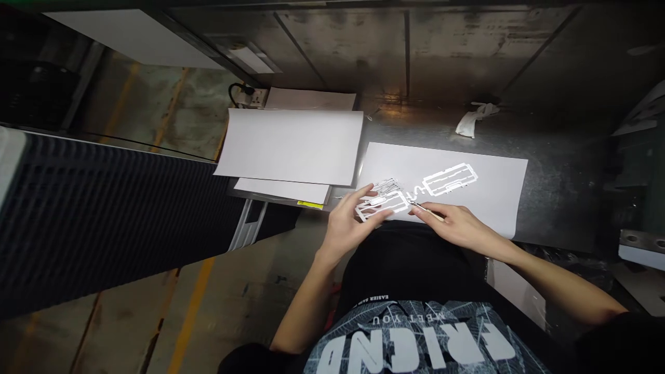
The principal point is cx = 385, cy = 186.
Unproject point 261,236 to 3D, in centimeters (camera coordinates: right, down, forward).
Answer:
(-82.4, 43.6, 109.3)

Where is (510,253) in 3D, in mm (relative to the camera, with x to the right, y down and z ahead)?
(166, 117, 220)

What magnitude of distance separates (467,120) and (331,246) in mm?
551

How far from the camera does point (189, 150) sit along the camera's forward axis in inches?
60.17

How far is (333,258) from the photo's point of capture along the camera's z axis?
0.252 metres

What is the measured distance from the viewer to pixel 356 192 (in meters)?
0.274

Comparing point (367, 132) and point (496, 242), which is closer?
point (496, 242)

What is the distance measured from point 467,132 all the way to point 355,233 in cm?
49.1

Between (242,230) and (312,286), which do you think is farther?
(242,230)

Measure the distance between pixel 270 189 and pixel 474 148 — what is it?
74.3cm

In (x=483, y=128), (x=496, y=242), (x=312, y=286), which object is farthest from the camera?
(x=483, y=128)

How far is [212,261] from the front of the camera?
5.216 feet

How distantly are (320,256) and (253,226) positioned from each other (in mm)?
1049

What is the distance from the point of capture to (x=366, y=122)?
1.817 ft

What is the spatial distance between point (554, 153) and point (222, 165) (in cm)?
107.4

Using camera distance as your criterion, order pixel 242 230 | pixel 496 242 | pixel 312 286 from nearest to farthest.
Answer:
pixel 496 242 → pixel 312 286 → pixel 242 230

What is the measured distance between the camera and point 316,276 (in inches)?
10.13

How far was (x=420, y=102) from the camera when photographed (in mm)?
536

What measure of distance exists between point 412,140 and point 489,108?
24.2cm

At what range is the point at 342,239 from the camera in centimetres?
25.0

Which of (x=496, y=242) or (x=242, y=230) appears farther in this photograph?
(x=242, y=230)

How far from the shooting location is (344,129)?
0.524m

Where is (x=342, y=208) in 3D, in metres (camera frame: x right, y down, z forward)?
(-0.069, 0.044, 0.258)
